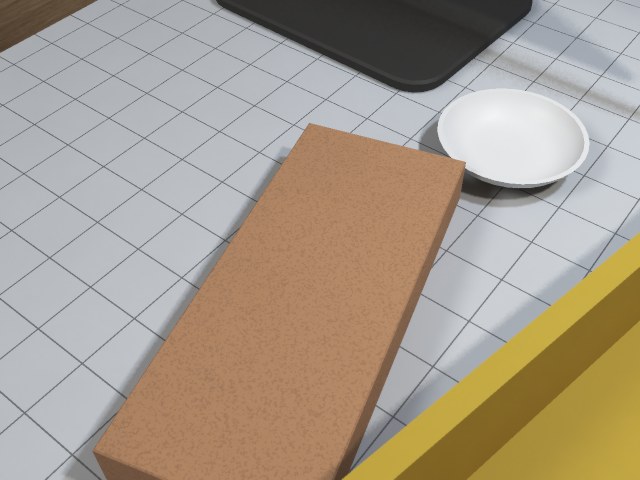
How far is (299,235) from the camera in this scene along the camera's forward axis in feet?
1.29

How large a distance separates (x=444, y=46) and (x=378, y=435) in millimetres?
314

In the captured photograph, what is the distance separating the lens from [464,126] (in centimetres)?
48.9

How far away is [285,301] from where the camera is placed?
36.4 centimetres

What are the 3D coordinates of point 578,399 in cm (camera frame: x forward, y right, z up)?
(35.7, 12.4, -7.6)

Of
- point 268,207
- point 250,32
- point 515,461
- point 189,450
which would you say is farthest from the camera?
point 250,32

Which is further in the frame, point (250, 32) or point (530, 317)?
point (250, 32)

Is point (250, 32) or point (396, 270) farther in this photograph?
point (250, 32)

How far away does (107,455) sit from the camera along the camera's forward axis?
1.019 ft

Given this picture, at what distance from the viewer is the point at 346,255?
384 mm

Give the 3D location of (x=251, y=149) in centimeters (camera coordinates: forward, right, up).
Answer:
(48.8, -4.5, 5.9)

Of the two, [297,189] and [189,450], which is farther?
[297,189]

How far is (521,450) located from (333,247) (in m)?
0.13

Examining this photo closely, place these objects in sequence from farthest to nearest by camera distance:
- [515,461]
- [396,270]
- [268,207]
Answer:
[268,207] > [396,270] > [515,461]

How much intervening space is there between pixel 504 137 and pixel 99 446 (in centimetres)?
31.5

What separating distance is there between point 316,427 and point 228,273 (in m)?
0.10

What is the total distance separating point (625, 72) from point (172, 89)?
1.073 ft

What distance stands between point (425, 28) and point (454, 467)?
36.5 cm

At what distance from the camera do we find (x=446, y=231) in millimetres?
436

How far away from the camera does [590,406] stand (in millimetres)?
354

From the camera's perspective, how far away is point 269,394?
329 millimetres

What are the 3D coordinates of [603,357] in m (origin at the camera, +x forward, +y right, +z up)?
(0.373, 0.141, -0.059)

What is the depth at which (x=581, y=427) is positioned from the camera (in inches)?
13.66
